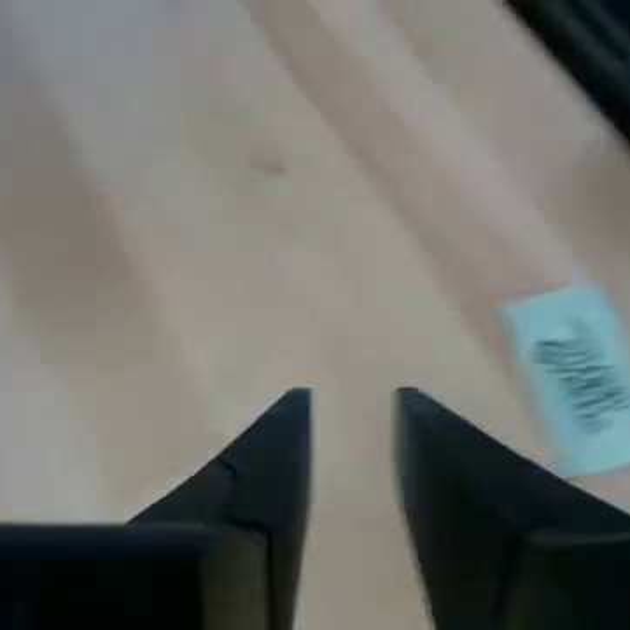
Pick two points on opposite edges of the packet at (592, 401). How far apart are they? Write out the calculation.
Physical size ≈ 6.3 cm
Edges: (551, 291), (617, 468)
Size in the image = √((617 − 551)² + (468 − 291)²) = 189 px
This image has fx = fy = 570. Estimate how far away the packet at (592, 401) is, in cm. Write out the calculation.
Depth = focal length × physical size ÷ size in the image = 570 × 6.3 ÷ 189 = 19.0 cm
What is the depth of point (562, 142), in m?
0.221
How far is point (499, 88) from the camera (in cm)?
23.1
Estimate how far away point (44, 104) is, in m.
0.249
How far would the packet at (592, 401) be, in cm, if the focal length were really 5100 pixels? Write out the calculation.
Depth = focal length × physical size ÷ size in the image = 5100 × 6.3 ÷ 189 = 170.0 cm
